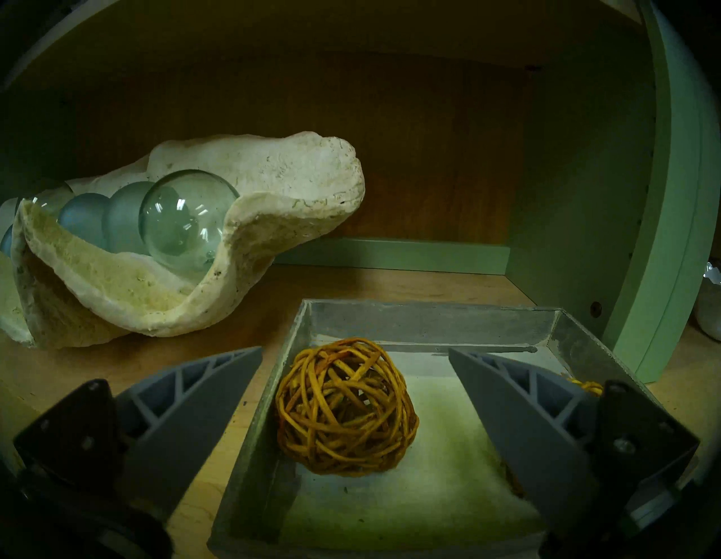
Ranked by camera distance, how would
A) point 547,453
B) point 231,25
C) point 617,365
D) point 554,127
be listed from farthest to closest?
point 554,127 → point 231,25 → point 617,365 → point 547,453

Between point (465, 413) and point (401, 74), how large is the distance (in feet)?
1.461

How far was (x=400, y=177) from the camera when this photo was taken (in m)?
0.440

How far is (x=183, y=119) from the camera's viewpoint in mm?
412

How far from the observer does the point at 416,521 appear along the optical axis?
0.133 m

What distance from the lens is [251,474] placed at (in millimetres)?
121

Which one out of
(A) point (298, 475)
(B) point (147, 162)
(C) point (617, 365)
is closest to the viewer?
(A) point (298, 475)

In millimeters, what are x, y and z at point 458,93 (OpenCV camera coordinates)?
(156, -280, 382)

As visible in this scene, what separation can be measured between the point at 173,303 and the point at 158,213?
8.1 centimetres

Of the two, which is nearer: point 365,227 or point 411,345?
point 411,345

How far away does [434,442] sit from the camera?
0.594ft

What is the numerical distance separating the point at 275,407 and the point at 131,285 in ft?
0.446

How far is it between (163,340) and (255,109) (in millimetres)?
363

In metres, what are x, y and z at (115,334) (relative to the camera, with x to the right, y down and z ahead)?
(-0.232, 0.055, 0.231)

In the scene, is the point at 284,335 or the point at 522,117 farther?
the point at 522,117

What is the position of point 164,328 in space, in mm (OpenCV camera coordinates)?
(-123, 33, 165)

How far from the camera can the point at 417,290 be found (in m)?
0.415

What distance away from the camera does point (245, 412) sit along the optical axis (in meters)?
0.203

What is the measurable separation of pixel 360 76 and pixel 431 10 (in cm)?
18.1

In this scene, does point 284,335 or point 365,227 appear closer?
point 284,335

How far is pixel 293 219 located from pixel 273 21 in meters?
0.251

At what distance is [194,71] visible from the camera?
15.02 inches

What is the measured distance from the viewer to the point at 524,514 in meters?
0.128
